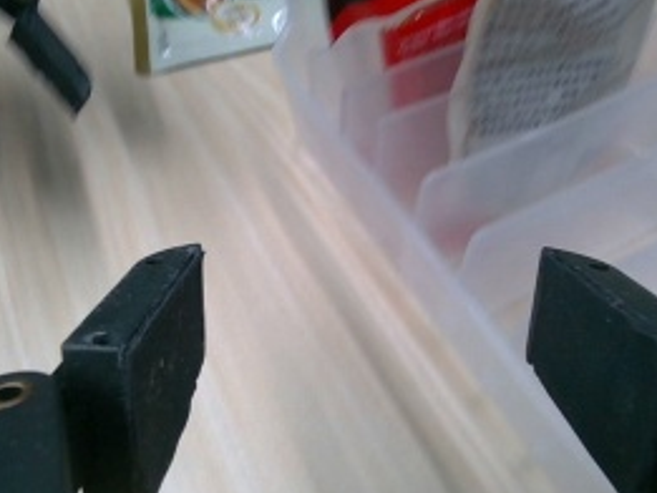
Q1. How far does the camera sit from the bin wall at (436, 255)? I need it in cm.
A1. 16.2 centimetres or so.

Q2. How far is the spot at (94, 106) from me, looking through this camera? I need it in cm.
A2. Close to 29.3 centimetres.

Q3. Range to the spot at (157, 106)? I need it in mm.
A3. Around 289 millimetres.

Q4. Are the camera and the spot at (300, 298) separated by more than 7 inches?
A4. yes

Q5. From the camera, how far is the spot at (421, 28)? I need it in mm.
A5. Around 192 millimetres.

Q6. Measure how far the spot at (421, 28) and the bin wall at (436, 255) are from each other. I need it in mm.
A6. It's about 85 millimetres.

